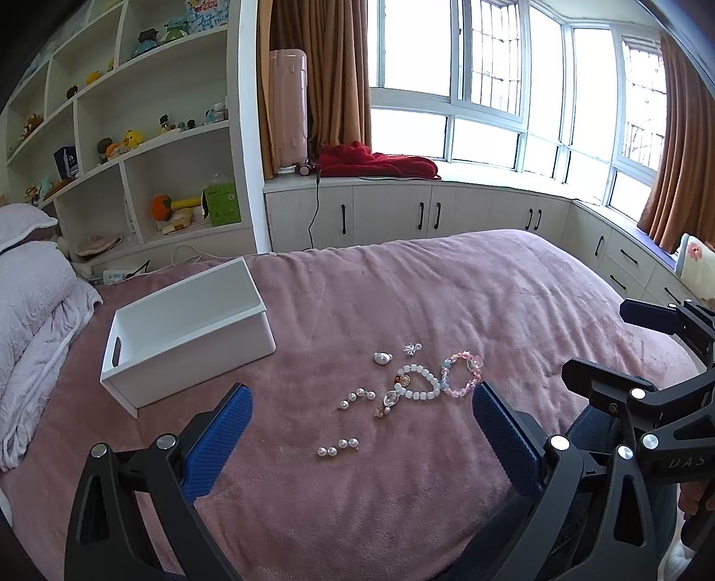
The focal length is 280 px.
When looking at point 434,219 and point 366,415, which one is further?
point 434,219

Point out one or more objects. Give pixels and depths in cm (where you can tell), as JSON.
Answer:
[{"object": "white bead bracelet", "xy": [420, 369]}, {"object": "white box", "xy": [201, 357], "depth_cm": 34.9}, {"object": "shell-like stud", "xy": [382, 357], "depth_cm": 40.9}, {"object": "pink bead bracelet", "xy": [460, 393]}, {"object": "pink blanket", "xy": [447, 286], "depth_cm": 54.9}, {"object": "sparkly stud", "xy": [411, 349], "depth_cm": 42.4}]

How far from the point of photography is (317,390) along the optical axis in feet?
1.21

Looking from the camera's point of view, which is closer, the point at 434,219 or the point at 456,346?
the point at 456,346

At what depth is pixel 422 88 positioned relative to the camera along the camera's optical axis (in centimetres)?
129.6

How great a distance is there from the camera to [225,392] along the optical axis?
0.36 meters

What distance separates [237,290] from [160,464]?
18.86 inches

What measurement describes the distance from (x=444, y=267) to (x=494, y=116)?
168.5 centimetres

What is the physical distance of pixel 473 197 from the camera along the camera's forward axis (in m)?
1.16

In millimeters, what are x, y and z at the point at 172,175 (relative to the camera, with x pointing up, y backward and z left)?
(434, -660, 611)

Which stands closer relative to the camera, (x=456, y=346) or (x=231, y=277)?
(x=456, y=346)

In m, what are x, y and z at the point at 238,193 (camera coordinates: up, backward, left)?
(0.312, -0.644, 0.329)

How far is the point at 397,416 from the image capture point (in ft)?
1.11

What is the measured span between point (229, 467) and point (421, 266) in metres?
0.53

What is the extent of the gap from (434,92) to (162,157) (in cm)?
160.2

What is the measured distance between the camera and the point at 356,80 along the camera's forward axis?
101.3 cm

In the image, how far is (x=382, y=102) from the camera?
1294 millimetres

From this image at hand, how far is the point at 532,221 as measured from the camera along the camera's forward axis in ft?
4.27
